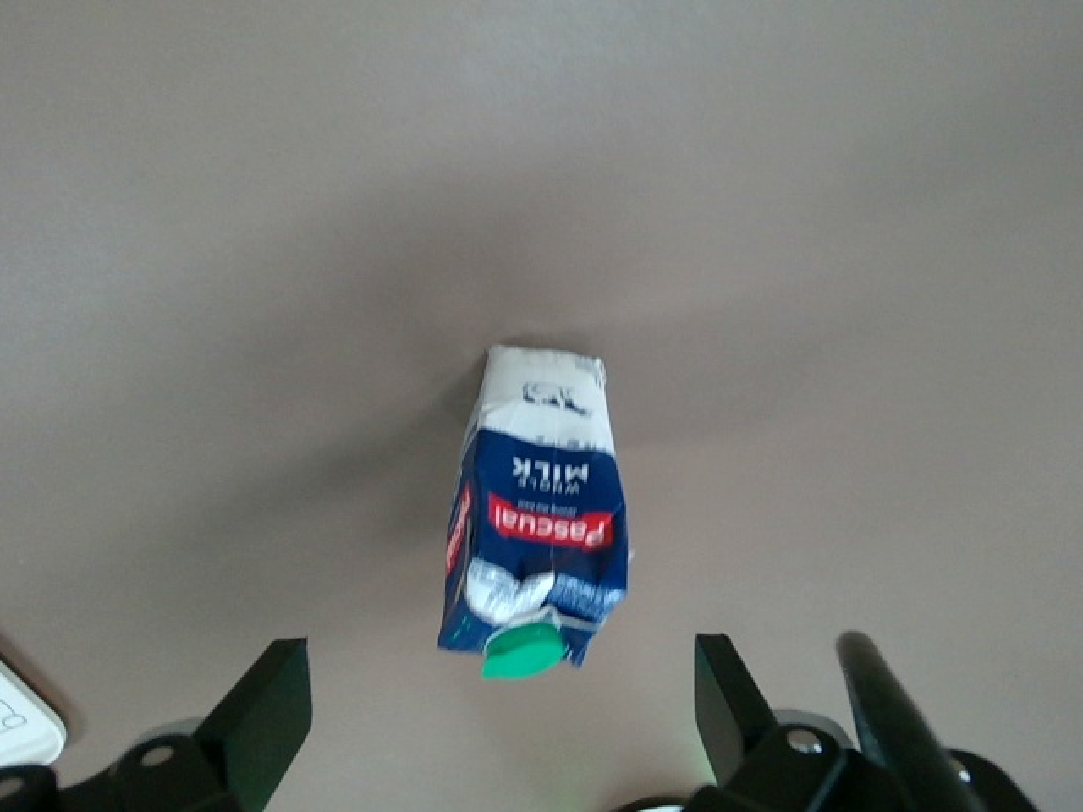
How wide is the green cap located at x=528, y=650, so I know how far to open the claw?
approx. 1.2 in
